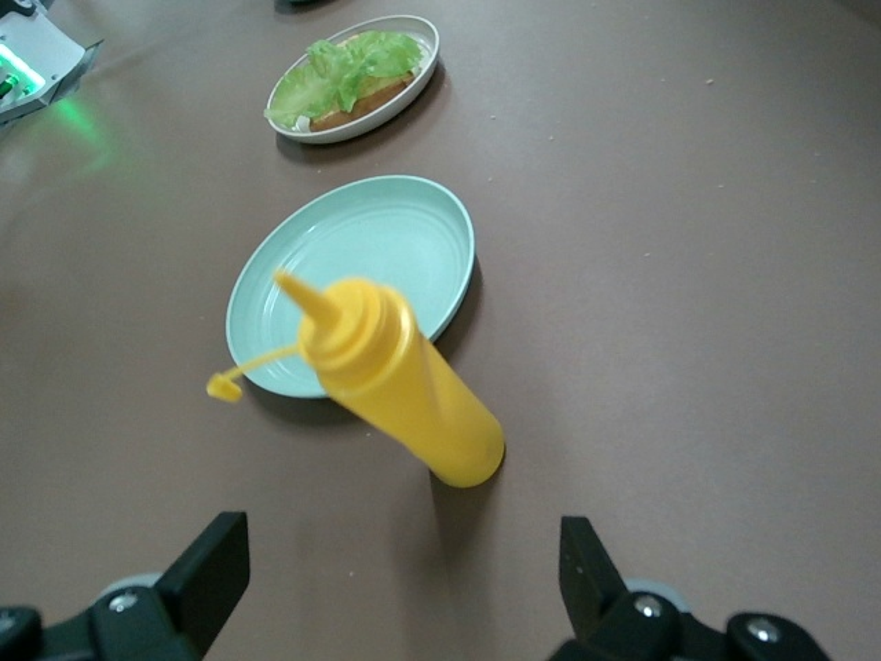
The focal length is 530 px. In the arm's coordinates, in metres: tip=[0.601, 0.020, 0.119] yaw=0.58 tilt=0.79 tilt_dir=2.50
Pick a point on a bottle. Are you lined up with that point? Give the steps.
Bottle: at (362, 343)
Spot straight below the gripper: (504, 590)
Error right in the image ≈ -0.008 m
Error up in the image ≈ 0.054 m
Image right, in the arm's axes = (cos(yaw), sin(yaw)) = (cos(0.58), sin(0.58)) = (0.836, 0.548)
Image up, in the arm's axes = (-sin(yaw), cos(yaw)) = (-0.548, 0.836)
Move = error right × image right + error up × image up = -0.008 × (0.836, 0.548) + 0.054 × (-0.548, 0.836) = (-0.036, 0.041) m
Goal = tip + move = (0.601, 0.020) + (-0.036, 0.041) = (0.565, 0.061) m
Distance to move = √((-0.036)² + 0.041²) = 0.055 m
Lined up (within 0.02 m)? 0.055 ≥ 0.02, so no
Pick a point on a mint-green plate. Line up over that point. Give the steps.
Mint-green plate: at (395, 230)
Spot straight below the gripper: (504, 590)
Error right in the image ≈ -0.063 m
Error up in the image ≈ 0.263 m
Image right, in the arm's axes = (cos(yaw), sin(yaw)) = (cos(0.58), sin(0.58)) = (0.836, 0.548)
Image up, in the arm's axes = (-sin(yaw), cos(yaw)) = (-0.548, 0.836)
Move = error right × image right + error up × image up = -0.063 × (0.836, 0.548) + 0.263 × (-0.548, 0.836) = (-0.197, 0.185) m
Goal = tip + move = (0.601, 0.020) + (-0.197, 0.185) = (0.404, 0.205) m
Distance to move = √((-0.197)² + 0.185²) = 0.270 m
Lined up already (within 0.02 m)? 0.270 ≥ 0.02, so no
